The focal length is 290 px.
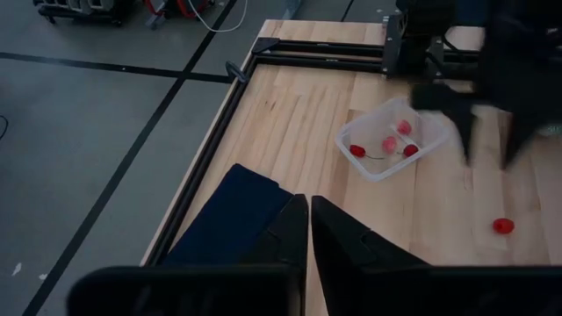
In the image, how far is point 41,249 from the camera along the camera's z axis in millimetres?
1494

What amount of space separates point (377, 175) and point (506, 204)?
0.696ft

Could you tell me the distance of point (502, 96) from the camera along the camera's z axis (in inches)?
11.75

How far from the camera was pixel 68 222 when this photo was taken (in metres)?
1.566

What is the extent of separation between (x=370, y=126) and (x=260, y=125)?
0.757 ft

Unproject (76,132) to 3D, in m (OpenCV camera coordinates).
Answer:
(-1.433, -0.194, 1.957)

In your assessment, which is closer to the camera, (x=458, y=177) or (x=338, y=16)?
(x=458, y=177)

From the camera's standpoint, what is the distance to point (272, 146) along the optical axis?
1.935 feet

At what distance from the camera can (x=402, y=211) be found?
0.478 metres

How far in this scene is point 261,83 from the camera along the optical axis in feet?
2.284

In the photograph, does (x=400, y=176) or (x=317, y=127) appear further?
(x=317, y=127)

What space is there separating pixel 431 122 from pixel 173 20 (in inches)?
107.75

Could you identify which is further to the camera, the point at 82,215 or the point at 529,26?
the point at 82,215

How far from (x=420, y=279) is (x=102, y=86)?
8.748 ft

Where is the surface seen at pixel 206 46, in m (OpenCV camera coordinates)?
(-0.623, -0.939, 2.315)

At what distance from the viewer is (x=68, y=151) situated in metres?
1.869

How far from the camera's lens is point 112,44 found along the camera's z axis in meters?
2.521
